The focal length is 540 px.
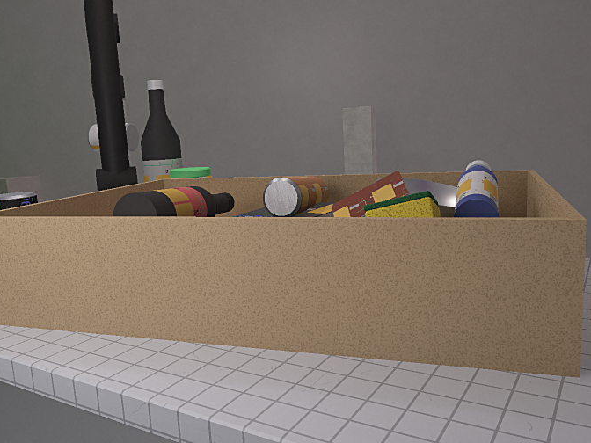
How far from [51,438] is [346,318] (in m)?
2.00

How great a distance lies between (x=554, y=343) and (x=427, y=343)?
0.304 feet

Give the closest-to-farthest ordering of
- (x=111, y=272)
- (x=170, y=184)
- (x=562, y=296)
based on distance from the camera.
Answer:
(x=562, y=296) < (x=111, y=272) < (x=170, y=184)

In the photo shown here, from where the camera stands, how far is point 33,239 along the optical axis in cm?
55.2

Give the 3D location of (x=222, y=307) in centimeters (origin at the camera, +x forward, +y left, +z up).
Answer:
(49.6, 6.8, -7.9)

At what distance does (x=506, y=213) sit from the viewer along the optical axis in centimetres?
77.5

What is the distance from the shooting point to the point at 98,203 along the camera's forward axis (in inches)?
30.71

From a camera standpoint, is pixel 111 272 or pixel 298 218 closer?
pixel 298 218

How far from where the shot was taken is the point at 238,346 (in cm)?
49.7

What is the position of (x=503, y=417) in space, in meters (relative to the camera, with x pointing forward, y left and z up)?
(0.359, -0.137, -0.129)

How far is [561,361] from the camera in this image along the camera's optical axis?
41.1 centimetres

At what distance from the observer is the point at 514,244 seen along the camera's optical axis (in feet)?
1.33

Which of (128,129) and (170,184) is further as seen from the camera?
(128,129)

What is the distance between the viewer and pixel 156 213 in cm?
59.8

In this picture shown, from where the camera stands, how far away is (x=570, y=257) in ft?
1.30

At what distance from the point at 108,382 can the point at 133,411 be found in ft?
0.12

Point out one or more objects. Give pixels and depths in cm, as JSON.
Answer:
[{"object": "can", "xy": [294, 195], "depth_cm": 68.1}, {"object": "bottle", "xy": [477, 192], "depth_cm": 57.7}, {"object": "card", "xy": [370, 196], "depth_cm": 60.4}]

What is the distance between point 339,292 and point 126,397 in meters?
0.19
